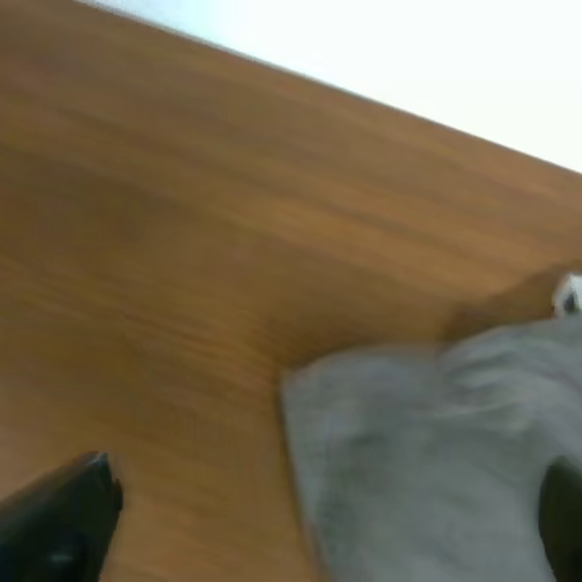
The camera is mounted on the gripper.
Operator: sideways move needed to align with the grey cloth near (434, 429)?
A: right 68 mm
B: left 68 mm
Robot: A
Operator: How far to go forward till I'm level with the grey cloth?
A: 412 mm
B: 201 mm
C: 288 mm
Robot: B
